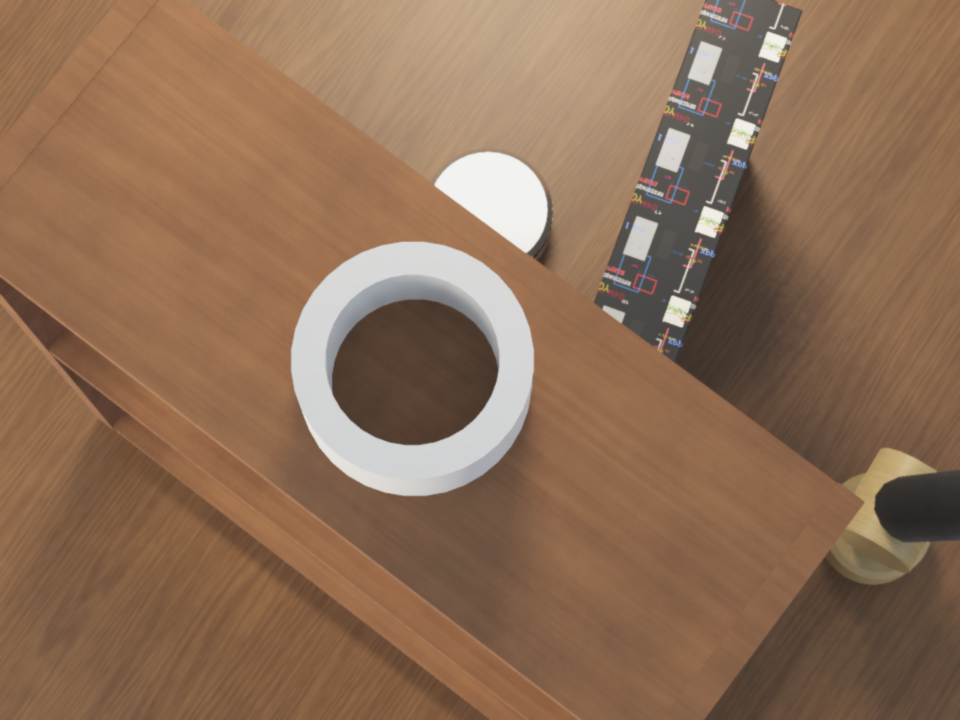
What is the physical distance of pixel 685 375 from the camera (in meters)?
1.12

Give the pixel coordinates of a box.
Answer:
(695,168)

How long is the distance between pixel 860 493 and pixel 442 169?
35.0 cm

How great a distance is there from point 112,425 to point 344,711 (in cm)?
23.8

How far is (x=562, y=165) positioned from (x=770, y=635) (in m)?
0.34

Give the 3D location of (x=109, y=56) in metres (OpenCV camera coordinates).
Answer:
(-0.173, -0.141, 1.156)

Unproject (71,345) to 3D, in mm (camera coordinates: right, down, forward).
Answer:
(-227, -8, 1377)

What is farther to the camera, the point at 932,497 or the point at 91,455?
the point at 91,455

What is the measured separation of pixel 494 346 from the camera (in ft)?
3.65

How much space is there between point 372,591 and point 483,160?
1.260 ft

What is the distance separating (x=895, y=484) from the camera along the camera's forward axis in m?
1.48

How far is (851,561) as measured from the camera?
1.57 meters

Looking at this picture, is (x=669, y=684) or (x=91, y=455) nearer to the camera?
(x=669, y=684)

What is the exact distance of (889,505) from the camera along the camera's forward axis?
4.818 feet

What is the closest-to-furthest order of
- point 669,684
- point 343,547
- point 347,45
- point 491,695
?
point 669,684, point 343,547, point 491,695, point 347,45

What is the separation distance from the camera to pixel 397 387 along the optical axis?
44.27 inches

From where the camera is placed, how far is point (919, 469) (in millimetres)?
1496

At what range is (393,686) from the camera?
5.228 feet
